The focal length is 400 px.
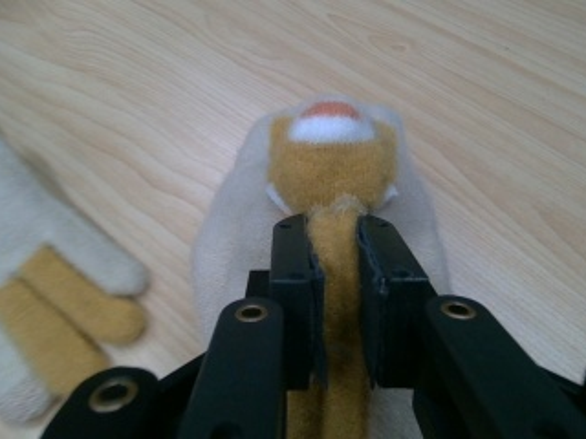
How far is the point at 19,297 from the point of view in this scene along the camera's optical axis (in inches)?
7.12

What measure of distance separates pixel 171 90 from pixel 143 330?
158 mm

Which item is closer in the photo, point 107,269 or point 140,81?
point 107,269

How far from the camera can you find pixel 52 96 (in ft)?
0.862

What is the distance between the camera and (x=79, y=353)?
0.565ft

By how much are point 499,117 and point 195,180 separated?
0.629 ft

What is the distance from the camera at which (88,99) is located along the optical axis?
260 millimetres

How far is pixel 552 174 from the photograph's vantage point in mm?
228

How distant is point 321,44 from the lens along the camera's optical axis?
284 mm

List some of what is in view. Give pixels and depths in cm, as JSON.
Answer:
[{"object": "flat glove", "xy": [2, 247], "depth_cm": 18.8}]

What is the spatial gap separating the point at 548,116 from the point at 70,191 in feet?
0.961

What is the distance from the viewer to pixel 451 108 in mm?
253

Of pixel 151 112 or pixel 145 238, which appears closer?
pixel 145 238

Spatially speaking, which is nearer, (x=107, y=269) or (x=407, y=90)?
(x=107, y=269)

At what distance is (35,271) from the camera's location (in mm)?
185

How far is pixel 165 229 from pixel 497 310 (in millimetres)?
171

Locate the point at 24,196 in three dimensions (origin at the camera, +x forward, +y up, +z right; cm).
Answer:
(19.6, 1.1, -13.2)

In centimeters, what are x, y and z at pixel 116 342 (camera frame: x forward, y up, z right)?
(17.7, -5.5, -7.9)
